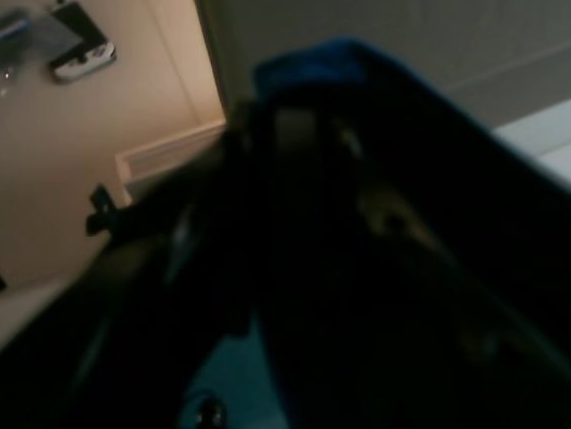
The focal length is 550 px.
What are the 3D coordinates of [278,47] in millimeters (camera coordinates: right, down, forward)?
(-6, -140, 451)

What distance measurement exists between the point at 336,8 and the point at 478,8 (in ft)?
0.50

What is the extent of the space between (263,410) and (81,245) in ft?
0.97

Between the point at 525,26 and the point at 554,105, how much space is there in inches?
6.47

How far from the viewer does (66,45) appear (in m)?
0.90

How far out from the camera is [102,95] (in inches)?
31.72

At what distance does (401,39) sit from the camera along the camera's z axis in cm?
49.7

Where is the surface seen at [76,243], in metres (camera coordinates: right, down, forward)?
(-0.244, 0.033, 0.640)

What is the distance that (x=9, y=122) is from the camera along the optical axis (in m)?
0.79

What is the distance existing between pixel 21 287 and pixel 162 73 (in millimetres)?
375

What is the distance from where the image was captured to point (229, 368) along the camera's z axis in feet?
1.72

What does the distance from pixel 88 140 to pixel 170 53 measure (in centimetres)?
20.1

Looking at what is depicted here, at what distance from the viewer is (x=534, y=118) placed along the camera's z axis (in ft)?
2.21

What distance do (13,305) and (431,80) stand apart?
19.98 inches

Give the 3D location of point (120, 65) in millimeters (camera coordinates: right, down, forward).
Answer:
(-259, -233, 844)

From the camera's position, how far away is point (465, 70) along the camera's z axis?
561mm

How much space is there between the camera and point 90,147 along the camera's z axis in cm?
73.6

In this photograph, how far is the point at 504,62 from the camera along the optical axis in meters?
0.57
